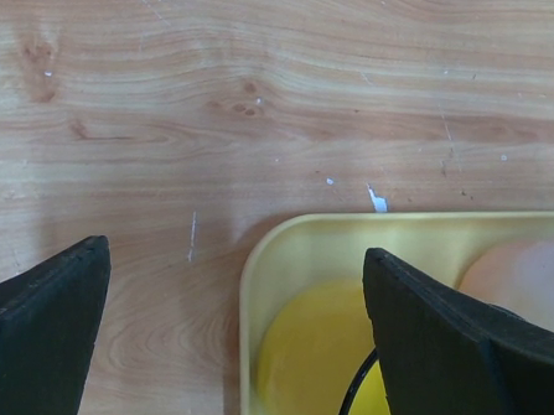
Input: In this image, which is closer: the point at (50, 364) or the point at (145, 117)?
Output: the point at (50, 364)
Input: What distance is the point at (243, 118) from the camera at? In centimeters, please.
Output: ~22.1 centimetres
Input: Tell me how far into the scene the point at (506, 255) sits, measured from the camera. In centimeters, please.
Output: ~24.0 centimetres
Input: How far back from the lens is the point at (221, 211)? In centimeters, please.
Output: ~21.7 centimetres
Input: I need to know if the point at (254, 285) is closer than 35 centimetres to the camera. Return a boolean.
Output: true
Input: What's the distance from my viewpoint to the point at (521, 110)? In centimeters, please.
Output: ~27.4 centimetres
